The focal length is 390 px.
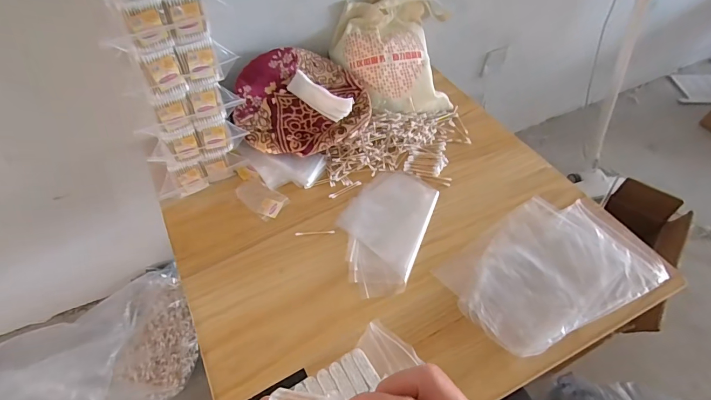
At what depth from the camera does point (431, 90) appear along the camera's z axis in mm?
903

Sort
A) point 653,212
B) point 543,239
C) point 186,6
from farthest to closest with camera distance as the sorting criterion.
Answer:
point 653,212, point 543,239, point 186,6

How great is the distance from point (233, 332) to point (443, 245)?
0.40m

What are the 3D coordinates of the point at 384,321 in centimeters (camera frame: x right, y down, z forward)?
(4.6, 19.5, 61.7)

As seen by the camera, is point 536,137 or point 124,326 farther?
point 536,137

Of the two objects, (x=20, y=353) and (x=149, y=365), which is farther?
(x=149, y=365)

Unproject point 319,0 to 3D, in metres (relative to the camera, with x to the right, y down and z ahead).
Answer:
(-0.082, -0.433, 0.847)

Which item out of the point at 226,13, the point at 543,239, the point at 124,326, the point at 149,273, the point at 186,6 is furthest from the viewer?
the point at 149,273

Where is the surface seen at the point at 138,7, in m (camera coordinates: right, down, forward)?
(-0.289, -0.256, 0.498)

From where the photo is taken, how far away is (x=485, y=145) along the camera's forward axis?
880mm

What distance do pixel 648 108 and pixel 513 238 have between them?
4.838 feet

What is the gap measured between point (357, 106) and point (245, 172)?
0.27m

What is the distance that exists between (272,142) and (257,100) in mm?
102

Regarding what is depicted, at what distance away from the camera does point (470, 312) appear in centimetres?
62.4

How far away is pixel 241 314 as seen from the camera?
605mm

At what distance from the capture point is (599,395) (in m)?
0.92

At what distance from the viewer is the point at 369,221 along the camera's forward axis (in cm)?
73.1

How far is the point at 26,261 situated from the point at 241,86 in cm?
83.3

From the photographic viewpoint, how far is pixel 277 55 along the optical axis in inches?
32.13

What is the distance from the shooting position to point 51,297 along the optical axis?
3.471ft

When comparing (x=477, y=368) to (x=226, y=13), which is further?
(x=226, y=13)

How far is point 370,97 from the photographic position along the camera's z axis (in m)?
0.86

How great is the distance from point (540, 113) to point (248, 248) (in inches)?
47.67
